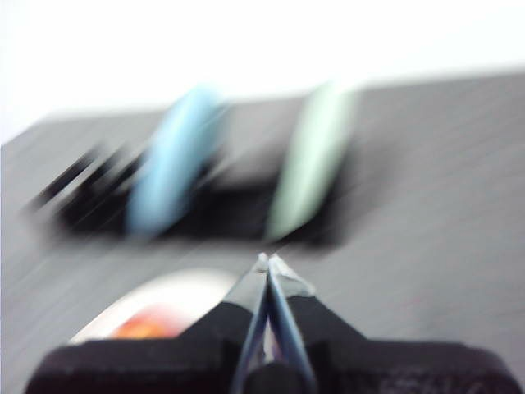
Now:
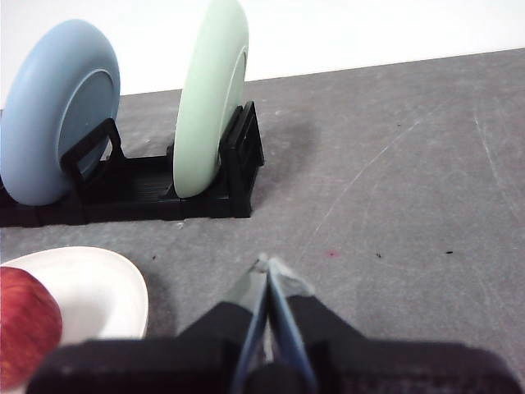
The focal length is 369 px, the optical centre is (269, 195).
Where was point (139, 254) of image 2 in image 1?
hidden
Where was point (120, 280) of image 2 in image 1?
hidden
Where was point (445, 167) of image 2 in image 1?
out of view
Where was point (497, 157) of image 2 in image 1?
out of view
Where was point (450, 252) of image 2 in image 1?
out of view
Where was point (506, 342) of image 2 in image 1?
out of view
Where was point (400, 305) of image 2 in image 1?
hidden
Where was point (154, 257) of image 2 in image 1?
hidden
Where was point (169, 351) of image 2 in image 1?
on the gripper
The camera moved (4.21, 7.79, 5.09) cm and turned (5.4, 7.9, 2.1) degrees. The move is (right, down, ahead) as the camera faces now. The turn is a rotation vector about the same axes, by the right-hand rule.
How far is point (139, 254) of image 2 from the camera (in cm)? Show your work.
Match in image 1: hidden, so can't triangulate
Estimated depth: about 34.6 cm
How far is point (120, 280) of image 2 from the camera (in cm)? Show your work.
Match in image 1: hidden, so can't triangulate
Estimated depth: about 29.4 cm
